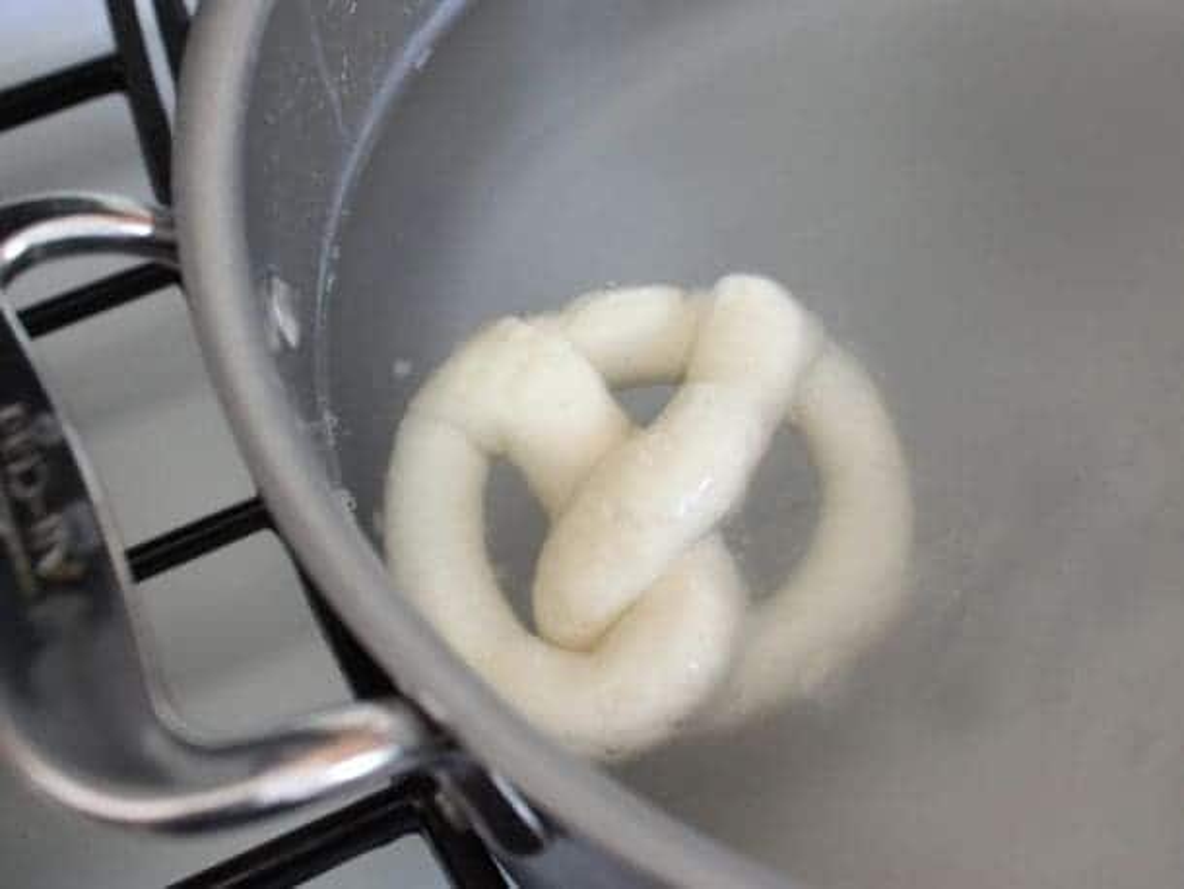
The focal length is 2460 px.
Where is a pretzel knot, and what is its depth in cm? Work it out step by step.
Position in the image: (651, 509)
Endpoints: (387, 521), (911, 505)
Size in the image = √((911 − 387)² + (521 − 505)²) = 524 px
True size ≈ 10.5 cm
Distance from the camera = focal length × true size ÷ size in the image = 2460 × 10.5 ÷ 524 = 49.3 cm
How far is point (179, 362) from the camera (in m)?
0.530
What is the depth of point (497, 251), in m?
0.568
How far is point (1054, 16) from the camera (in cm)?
62.1
